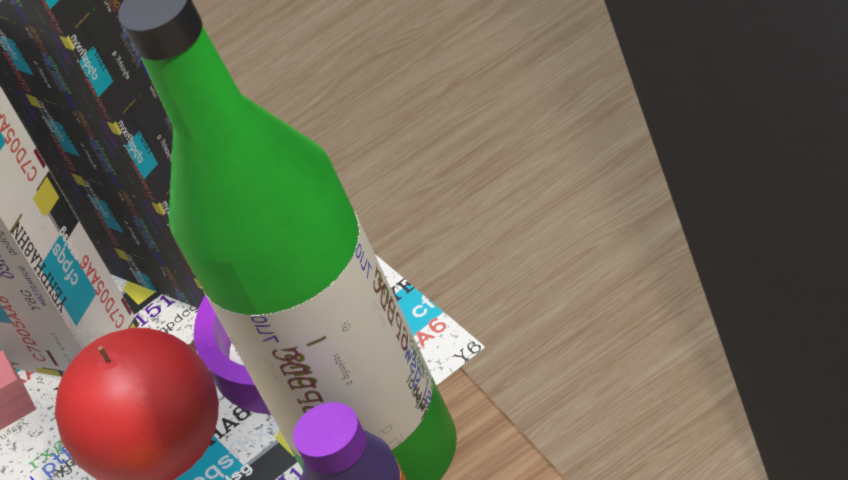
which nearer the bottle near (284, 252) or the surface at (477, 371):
The bottle near (284, 252)
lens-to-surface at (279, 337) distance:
1.13m
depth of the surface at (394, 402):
1.18m
